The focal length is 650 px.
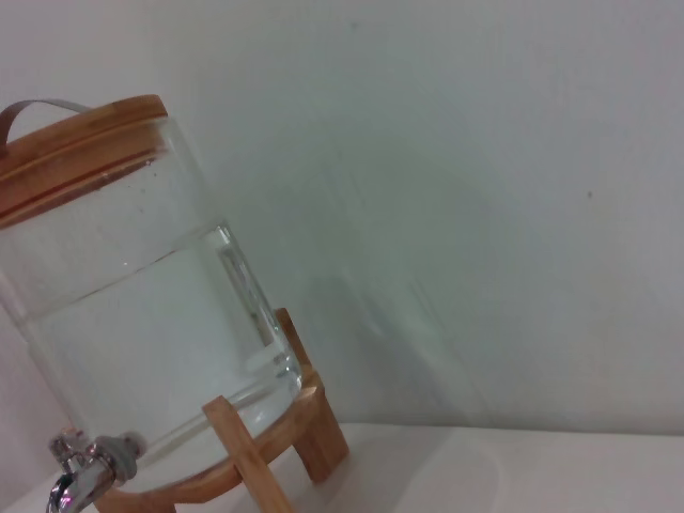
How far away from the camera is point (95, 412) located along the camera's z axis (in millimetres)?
402

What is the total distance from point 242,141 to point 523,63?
25.3 centimetres

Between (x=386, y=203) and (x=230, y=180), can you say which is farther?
(x=230, y=180)

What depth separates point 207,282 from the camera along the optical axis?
15.87 inches

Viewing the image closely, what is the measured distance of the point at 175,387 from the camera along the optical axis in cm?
39.8

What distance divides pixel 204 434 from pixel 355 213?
19.7 centimetres

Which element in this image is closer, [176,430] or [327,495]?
[176,430]

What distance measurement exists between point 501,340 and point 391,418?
16.1cm

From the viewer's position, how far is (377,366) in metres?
0.565

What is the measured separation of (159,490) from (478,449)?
231 millimetres

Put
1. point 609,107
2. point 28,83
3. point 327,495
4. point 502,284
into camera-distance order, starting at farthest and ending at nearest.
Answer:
point 28,83 → point 327,495 → point 502,284 → point 609,107

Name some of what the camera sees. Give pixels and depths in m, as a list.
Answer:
- wooden lid (80,140): 0.364 m

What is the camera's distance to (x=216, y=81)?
0.526 m

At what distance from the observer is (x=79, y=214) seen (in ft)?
1.225

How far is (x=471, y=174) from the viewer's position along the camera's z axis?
0.422 metres

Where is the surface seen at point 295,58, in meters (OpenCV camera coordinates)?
(-0.039, -0.144, 0.467)

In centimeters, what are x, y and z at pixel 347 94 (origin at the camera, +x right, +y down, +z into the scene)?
(-0.1, -11.5, 45.3)

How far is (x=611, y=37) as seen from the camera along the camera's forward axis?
33.7cm
